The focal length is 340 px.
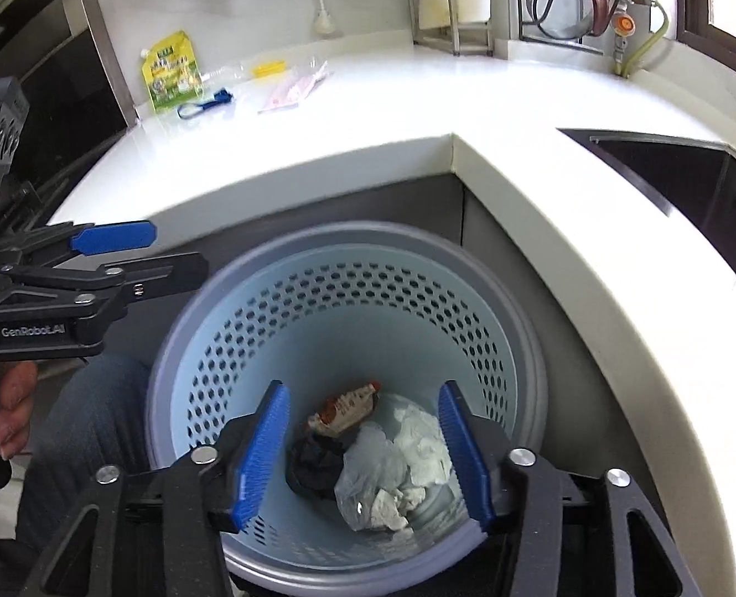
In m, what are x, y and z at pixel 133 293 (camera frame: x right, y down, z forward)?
(-0.095, -0.003, 0.114)

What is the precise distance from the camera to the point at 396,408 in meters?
0.41

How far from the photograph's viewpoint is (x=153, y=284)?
0.403 ft

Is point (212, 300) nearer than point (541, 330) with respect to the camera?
No

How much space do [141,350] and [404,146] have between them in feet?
1.16

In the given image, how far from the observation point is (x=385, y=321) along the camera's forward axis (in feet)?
1.12

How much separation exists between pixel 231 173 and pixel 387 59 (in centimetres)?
43.3

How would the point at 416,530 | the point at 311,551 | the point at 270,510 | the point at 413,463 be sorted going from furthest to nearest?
the point at 413,463
the point at 416,530
the point at 270,510
the point at 311,551

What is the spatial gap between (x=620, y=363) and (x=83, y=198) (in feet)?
1.81

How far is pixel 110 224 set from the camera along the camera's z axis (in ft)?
0.56

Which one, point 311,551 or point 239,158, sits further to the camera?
point 239,158

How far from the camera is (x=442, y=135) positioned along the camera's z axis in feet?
0.78

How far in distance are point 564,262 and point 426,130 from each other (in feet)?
0.51

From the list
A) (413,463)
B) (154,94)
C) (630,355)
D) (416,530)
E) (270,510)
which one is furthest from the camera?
(154,94)

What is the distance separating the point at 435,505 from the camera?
0.33 m

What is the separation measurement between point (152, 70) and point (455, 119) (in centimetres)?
70.6

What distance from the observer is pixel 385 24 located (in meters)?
0.59

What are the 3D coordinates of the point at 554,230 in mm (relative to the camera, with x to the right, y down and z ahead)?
(96, -36, 155)

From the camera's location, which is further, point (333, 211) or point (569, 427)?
point (333, 211)

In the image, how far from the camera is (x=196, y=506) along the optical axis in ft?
0.18

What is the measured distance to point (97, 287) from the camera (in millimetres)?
99

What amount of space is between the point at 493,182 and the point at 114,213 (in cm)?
32.5

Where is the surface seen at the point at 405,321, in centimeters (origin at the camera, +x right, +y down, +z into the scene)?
(3.6, 2.2, 33.0)
